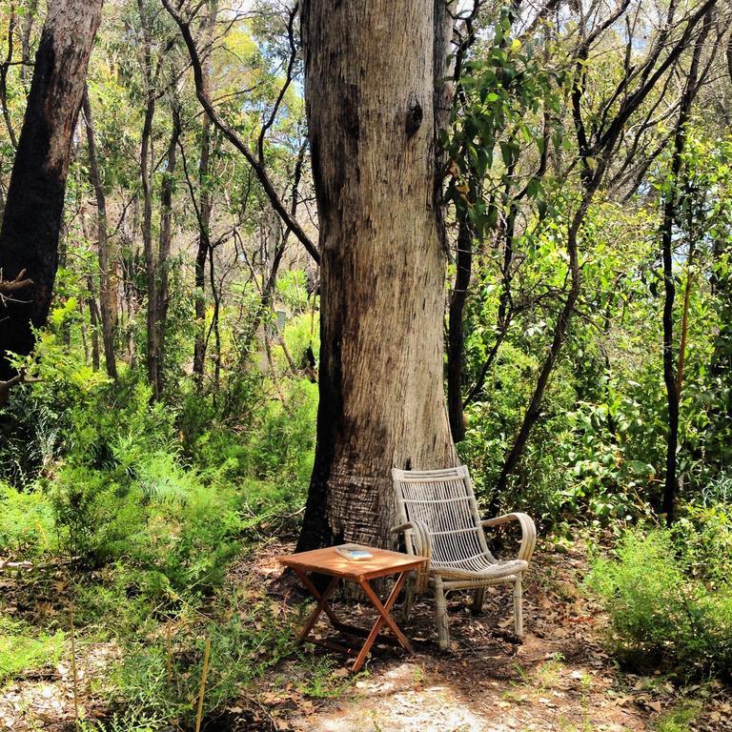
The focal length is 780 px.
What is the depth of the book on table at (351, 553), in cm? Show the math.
Opposite edges: (336, 552), (371, 552)
Real size: about 19.6 cm
Apparent size = 371 - 336 = 35 px
Distance from the camera = focal length * real size / apparent size = 780 * 19.6 / 35 = 436.8 cm
